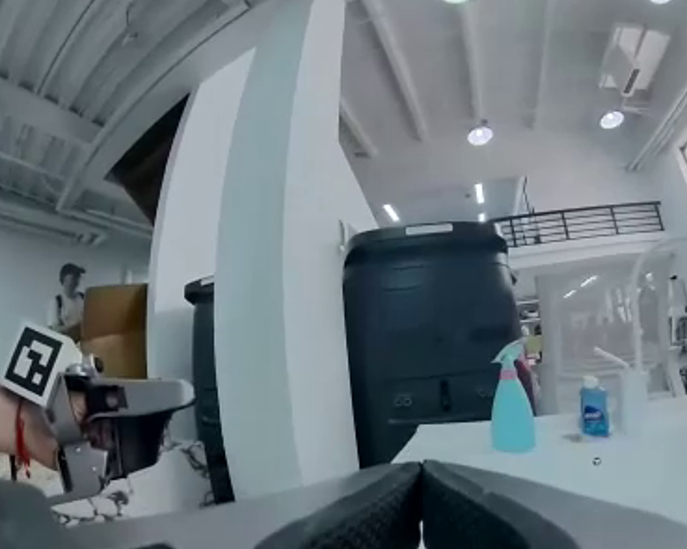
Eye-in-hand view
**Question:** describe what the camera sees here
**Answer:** A wide-angle gripper view of a bright indoor space with teal and blue bottles on a white surface, big dark bins behind a pale pillar, a hand with a marker-tagged device at left, and a railed balcony in the back.

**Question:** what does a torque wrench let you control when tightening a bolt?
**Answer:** How much torque is applied

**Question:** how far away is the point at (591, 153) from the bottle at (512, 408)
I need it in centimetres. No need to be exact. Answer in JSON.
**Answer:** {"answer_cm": 677}

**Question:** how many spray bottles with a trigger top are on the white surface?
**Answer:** There is one trigger spray bottle.

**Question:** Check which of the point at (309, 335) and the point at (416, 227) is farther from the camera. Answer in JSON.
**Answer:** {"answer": "point at (416, 227)"}

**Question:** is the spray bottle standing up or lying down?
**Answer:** The spray bottle is standing upright.

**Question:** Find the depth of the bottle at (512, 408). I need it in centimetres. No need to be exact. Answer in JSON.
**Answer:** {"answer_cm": 38}

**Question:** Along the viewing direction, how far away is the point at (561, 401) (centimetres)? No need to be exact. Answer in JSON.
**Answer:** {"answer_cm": 62}

